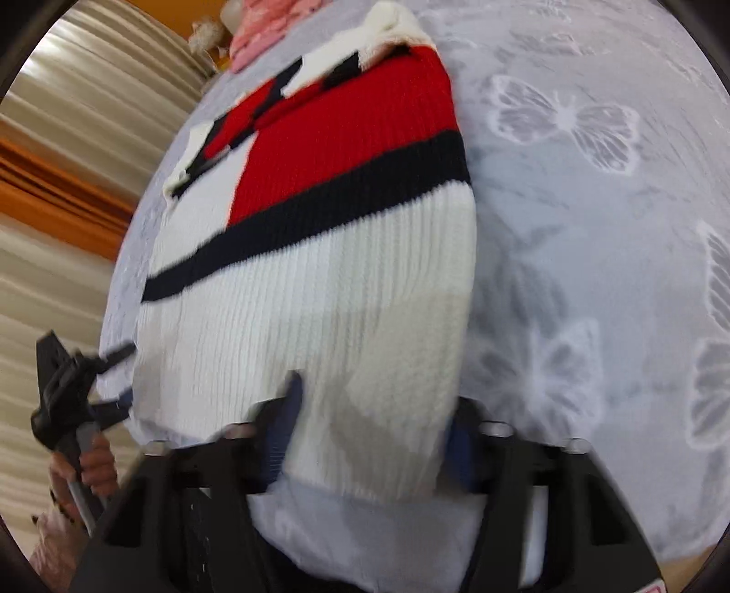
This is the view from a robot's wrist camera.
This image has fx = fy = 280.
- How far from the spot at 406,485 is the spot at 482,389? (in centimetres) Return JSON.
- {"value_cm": 5.7}
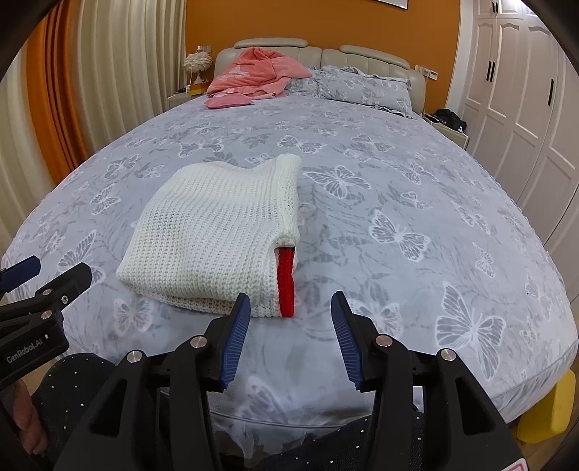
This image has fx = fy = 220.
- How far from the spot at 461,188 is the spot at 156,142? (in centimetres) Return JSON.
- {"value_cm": 98.1}
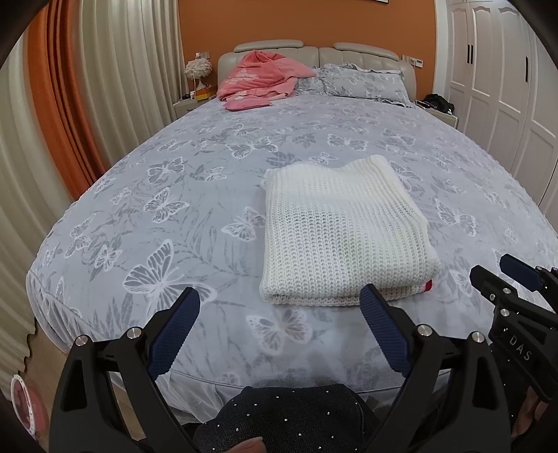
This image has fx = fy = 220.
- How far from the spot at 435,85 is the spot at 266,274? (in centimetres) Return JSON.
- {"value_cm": 272.8}
